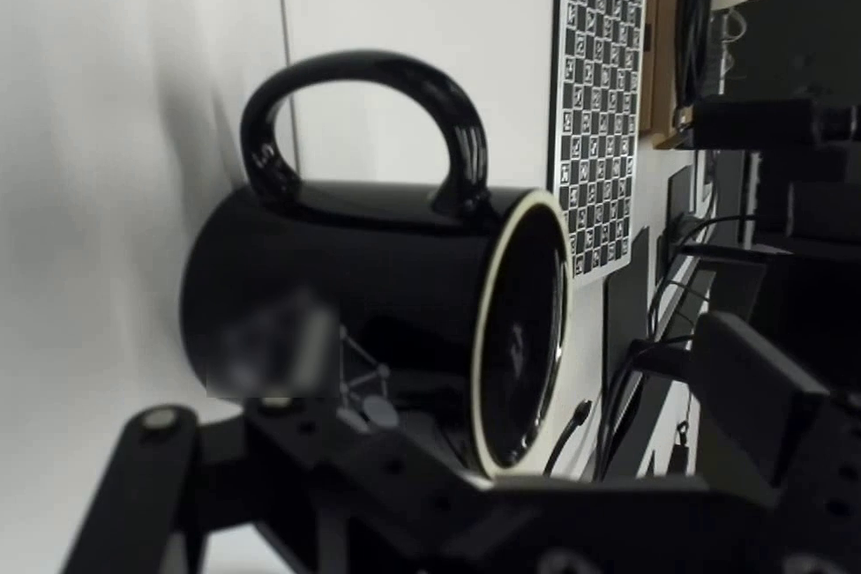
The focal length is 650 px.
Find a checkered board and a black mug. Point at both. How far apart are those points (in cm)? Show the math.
Checkered board: pixel (598, 24), depth ≈ 56.5 cm
Black mug: pixel (433, 264), depth ≈ 16.3 cm
Gap in the image plane ≈ 26.6 cm
Depth gap = 56.5 - 16.3 = 40.2 cm
Distance = √(gap in the image plane² + depth gap²) = √(26.6² + 40.2²) = 48.2 cm
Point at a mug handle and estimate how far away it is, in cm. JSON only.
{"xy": [386, 68], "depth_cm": 16.5}
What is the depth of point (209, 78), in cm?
20.7
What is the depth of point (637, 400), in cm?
94.0
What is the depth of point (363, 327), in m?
0.17
